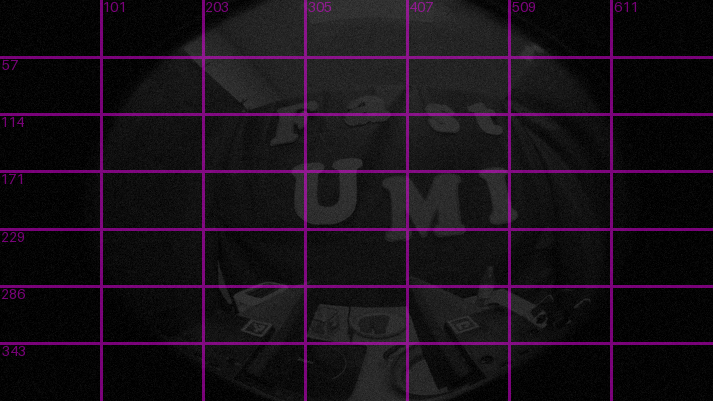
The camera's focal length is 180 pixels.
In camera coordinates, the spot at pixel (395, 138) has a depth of 82.5 centimetres.
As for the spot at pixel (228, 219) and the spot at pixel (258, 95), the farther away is the spot at pixel (258, 95).
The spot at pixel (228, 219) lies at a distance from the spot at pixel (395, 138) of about 105.2 centimetres.
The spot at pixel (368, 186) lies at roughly 79.5 centimetres from the camera.
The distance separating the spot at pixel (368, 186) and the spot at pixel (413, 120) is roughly 49.0 centimetres.
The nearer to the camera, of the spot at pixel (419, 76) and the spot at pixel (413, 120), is the spot at pixel (413, 120).
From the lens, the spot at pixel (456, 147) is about 77.2 centimetres away.
